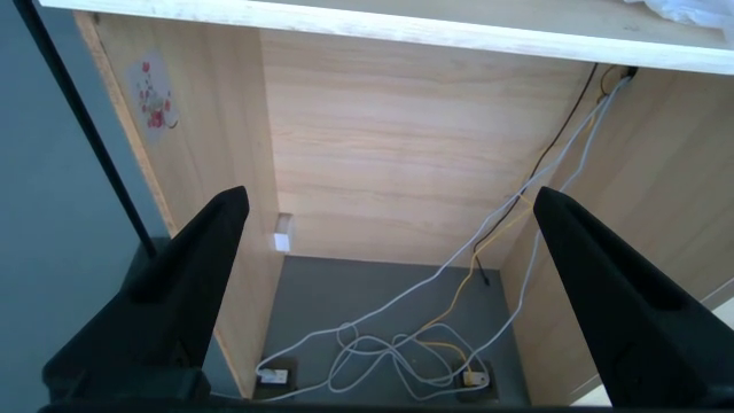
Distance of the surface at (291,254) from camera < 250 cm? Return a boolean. True
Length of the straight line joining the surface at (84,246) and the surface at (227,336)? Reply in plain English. Between the surface at (84,246) and the surface at (227,336), the distance is 73.2 cm.
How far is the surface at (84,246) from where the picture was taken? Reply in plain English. The estimated depth of the surface at (84,246) from the camera is 113.3 cm.
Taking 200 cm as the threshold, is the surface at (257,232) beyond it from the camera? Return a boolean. False
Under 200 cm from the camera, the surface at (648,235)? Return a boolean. True
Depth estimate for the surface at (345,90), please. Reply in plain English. The image puts the surface at (345,90) at a depth of 84.5 cm.
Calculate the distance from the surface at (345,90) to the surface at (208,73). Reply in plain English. The surface at (345,90) and the surface at (208,73) are 37.2 cm apart.
